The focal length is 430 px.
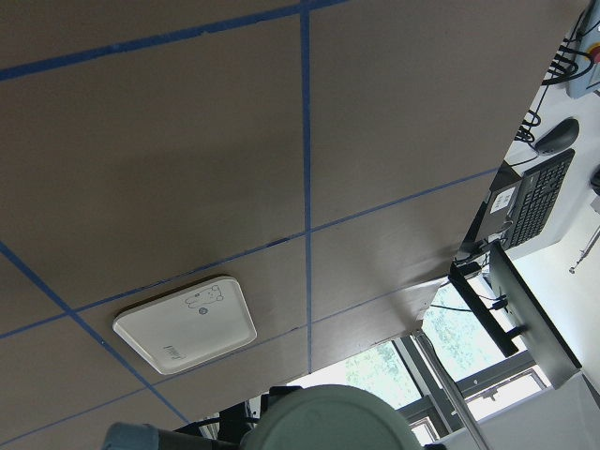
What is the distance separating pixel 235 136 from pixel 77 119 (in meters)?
0.172

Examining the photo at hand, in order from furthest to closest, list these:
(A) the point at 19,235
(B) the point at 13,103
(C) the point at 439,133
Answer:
(C) the point at 439,133
(A) the point at 19,235
(B) the point at 13,103

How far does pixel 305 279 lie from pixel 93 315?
1.284 ft

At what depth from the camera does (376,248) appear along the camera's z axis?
0.900 meters

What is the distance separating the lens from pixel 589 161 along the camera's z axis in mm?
1213

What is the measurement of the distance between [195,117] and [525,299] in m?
0.857

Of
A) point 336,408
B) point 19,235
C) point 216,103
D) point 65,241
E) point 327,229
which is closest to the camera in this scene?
point 336,408

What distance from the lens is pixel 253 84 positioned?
48.1 cm

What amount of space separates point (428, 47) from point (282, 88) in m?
0.193

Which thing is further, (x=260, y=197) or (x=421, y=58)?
(x=260, y=197)

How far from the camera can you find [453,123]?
0.672 meters

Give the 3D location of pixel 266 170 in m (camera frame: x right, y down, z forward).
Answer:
(-0.045, -0.078, 0.595)

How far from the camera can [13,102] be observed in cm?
39.8

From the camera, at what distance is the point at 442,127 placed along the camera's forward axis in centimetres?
67.0

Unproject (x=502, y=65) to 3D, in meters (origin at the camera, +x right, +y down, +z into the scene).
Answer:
(0.285, -0.228, 0.612)

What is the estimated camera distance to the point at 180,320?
0.812m

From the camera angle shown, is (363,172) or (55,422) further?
(55,422)

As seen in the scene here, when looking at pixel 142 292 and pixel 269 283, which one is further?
pixel 269 283

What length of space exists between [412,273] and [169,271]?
0.621 m

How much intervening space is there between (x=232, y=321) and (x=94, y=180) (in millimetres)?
479

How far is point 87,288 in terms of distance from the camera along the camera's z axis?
2.115ft

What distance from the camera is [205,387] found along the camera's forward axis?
1140mm

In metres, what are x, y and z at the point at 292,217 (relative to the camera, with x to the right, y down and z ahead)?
(-0.013, -0.016, 0.699)
